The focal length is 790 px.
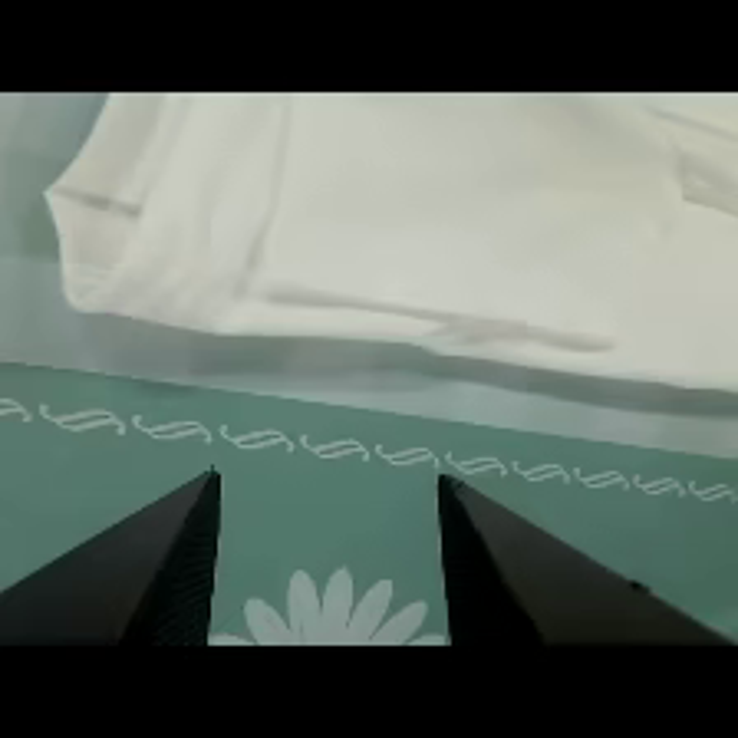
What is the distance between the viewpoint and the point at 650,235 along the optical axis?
1.264ft

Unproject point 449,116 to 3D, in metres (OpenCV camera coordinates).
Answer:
(0.046, -0.116, 0.345)

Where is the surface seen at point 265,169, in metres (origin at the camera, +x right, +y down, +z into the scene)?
(-0.032, -0.086, 0.322)

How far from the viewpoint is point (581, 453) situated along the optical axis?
0.382 m

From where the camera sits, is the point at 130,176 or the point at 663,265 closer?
the point at 130,176

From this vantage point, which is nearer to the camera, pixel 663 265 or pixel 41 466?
pixel 41 466

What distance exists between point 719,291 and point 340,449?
0.703 feet

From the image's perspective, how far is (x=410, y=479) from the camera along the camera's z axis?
0.354 metres

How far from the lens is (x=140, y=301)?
310 mm

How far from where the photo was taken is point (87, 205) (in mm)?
301

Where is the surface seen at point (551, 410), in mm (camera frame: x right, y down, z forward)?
(99, 13, 375)

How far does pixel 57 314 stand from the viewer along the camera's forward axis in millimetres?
301

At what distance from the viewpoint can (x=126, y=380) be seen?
0.311m

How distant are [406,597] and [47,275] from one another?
0.205m

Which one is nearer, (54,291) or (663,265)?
(54,291)

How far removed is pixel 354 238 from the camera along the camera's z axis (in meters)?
0.337

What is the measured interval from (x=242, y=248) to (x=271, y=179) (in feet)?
0.101

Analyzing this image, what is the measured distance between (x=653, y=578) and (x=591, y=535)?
0.151 feet

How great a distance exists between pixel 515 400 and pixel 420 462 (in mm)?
55

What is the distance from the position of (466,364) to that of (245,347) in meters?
0.102

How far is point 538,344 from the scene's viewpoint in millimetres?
371
